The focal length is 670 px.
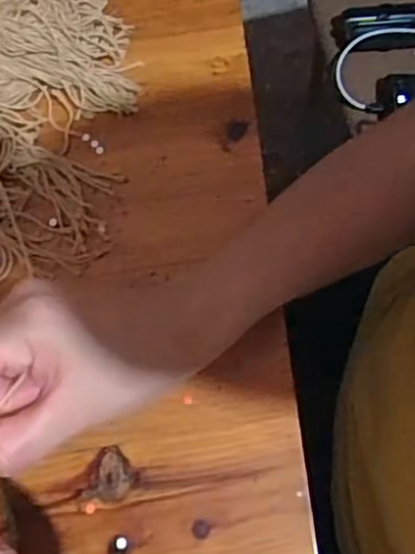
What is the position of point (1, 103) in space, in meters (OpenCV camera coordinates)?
(-0.139, -0.117, 0.442)

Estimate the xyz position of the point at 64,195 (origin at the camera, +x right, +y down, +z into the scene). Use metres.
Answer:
(-0.093, -0.054, 0.435)

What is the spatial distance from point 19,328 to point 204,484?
17.1cm

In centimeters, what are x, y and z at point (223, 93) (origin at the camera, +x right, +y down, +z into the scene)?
(1.1, -12.7, 44.9)

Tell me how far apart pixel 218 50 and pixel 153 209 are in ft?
0.409

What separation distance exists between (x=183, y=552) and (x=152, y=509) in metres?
0.028

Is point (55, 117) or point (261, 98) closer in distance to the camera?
point (55, 117)

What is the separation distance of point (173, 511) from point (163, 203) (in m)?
0.183

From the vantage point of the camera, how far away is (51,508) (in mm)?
398

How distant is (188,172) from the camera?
0.441m

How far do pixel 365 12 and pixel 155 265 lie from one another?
51.1cm

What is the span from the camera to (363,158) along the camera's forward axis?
391 millimetres

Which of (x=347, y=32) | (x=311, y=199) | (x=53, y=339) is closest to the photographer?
(x=53, y=339)

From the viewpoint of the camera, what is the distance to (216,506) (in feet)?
1.293

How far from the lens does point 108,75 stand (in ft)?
1.486

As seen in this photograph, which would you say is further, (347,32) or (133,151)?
(347,32)

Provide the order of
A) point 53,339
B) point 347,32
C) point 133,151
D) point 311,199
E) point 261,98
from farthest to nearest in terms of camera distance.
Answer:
point 261,98 → point 347,32 → point 133,151 → point 311,199 → point 53,339

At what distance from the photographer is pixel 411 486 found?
390mm

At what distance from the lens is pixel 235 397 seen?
40.6 cm

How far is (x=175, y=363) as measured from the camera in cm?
30.8

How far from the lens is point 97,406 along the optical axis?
0.947ft

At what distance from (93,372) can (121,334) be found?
0.020 metres

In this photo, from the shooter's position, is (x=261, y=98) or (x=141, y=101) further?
(x=261, y=98)
